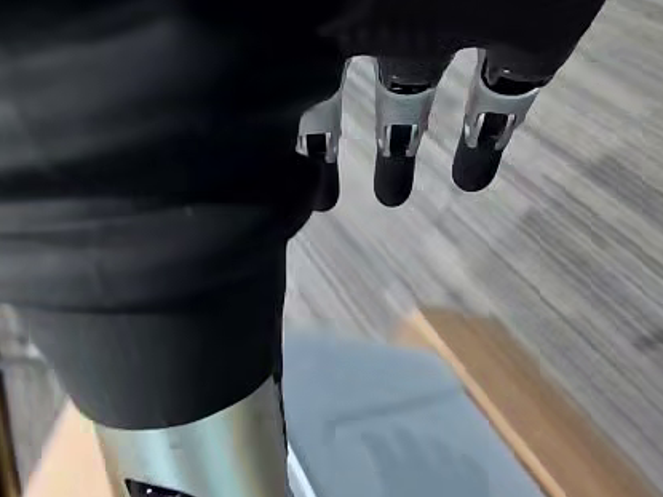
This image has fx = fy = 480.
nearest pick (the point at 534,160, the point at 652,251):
The point at 652,251.
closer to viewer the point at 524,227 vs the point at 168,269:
The point at 168,269.
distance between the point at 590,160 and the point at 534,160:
0.067 m.
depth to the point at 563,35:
0.079 m.
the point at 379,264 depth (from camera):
0.812 m.
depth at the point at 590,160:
0.613 m.
